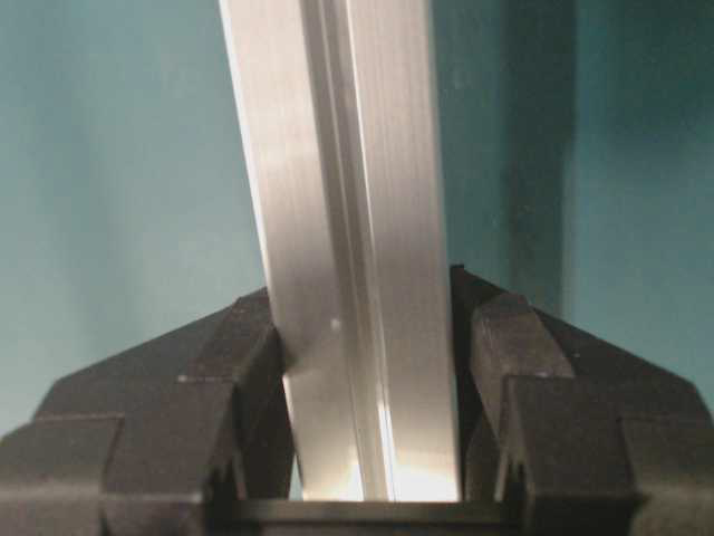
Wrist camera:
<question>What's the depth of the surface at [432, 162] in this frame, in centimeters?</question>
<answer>Roughly 11.1 cm.</answer>
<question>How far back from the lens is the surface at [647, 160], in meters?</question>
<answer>Roughly 0.184 m.</answer>
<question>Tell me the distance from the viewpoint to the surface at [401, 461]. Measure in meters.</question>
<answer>Roughly 0.129 m.</answer>
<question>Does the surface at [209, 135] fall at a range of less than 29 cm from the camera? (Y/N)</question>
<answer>Y.</answer>
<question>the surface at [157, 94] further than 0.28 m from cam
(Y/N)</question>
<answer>N.</answer>
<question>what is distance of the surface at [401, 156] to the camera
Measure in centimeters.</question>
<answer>Roughly 11.1 cm.</answer>
